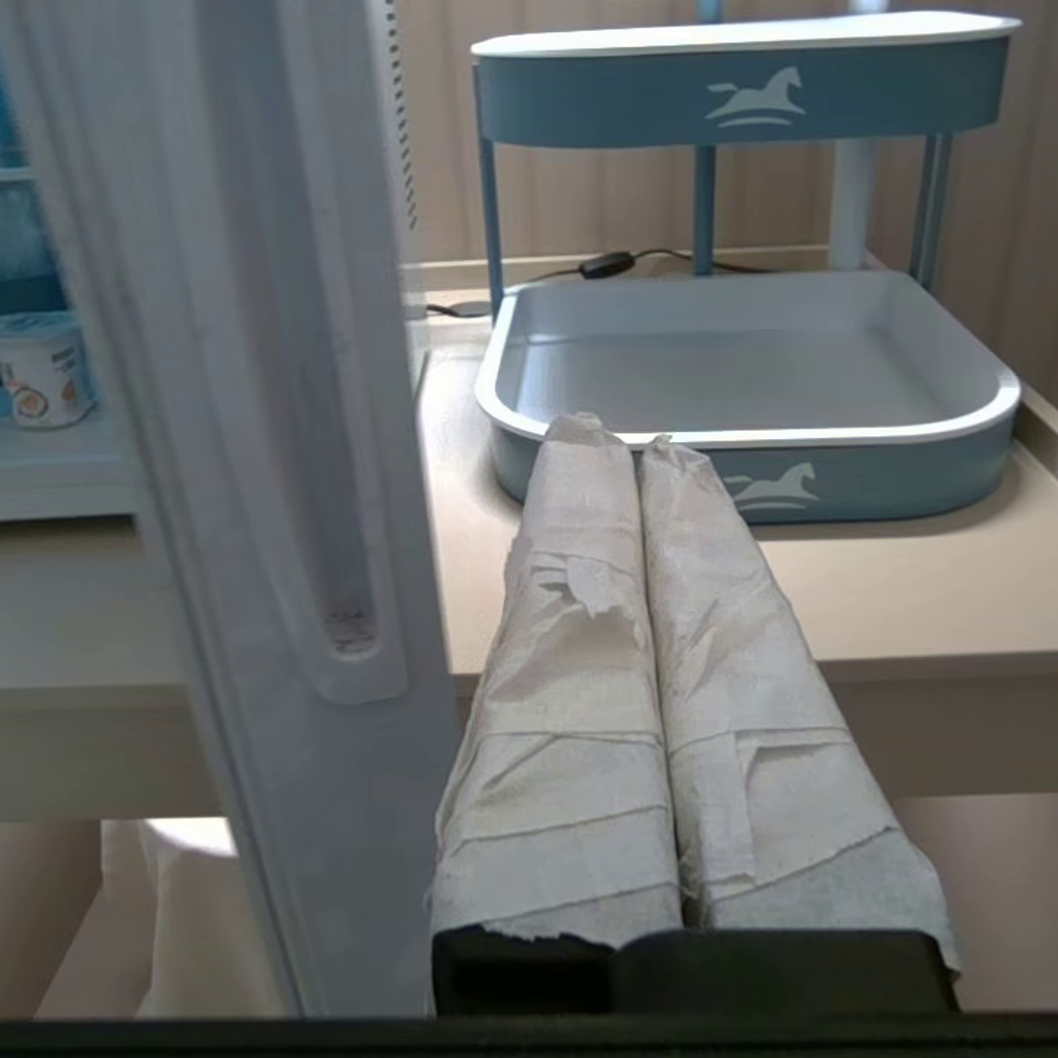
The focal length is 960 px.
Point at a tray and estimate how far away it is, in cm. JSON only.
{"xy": [811, 372], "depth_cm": 75.7}
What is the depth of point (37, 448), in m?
0.581
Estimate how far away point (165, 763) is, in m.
0.493
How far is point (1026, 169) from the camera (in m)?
0.996
